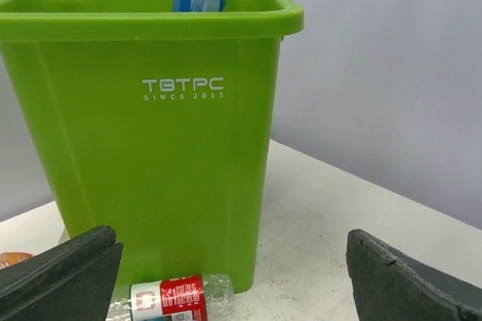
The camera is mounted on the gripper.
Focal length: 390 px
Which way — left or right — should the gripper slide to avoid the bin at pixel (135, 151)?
right
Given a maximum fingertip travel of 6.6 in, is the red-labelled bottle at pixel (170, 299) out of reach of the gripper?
yes
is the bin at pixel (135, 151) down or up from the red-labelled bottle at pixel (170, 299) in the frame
up
